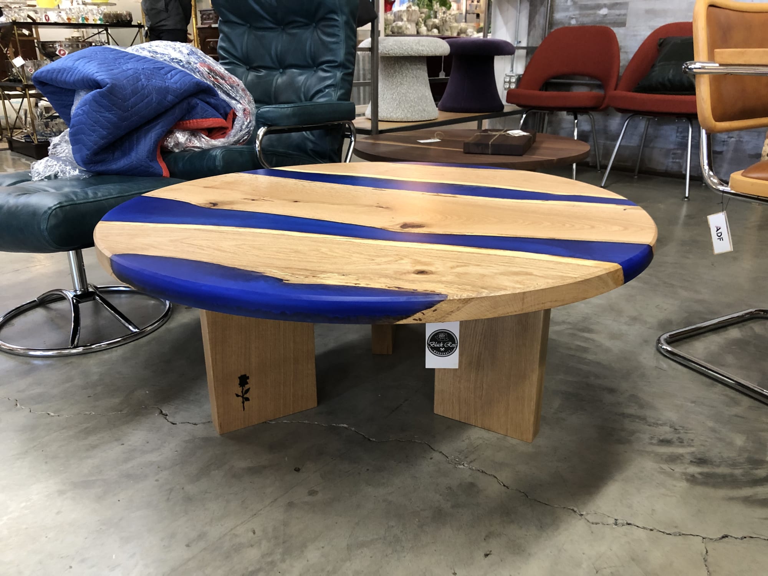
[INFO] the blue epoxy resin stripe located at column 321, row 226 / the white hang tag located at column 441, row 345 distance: 0.30 meters.
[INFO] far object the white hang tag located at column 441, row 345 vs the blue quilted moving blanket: The blue quilted moving blanket.
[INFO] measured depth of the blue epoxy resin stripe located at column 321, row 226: 1.39 meters.
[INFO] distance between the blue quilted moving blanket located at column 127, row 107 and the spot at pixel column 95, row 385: 0.68 meters.
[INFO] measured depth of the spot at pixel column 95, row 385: 1.83 meters.
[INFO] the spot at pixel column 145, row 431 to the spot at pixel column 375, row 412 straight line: 0.45 meters.
